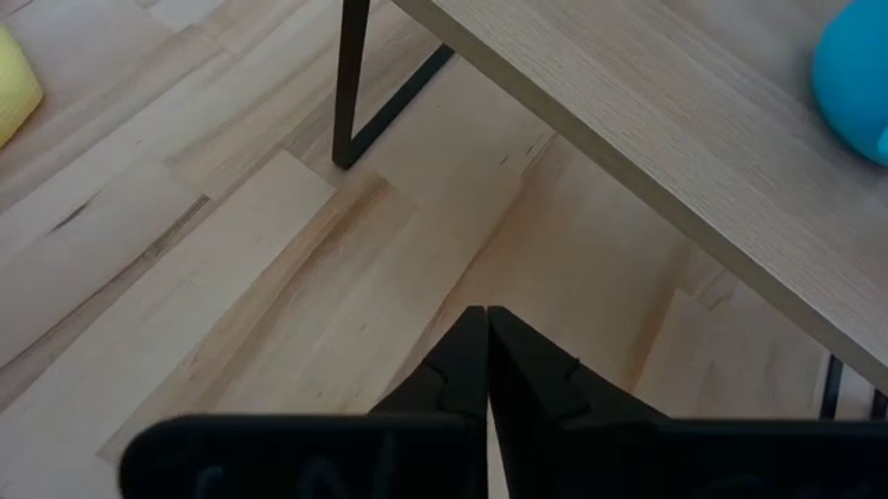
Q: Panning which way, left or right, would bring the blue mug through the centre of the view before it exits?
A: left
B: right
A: B
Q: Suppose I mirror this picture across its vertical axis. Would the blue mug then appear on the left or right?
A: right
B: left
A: B
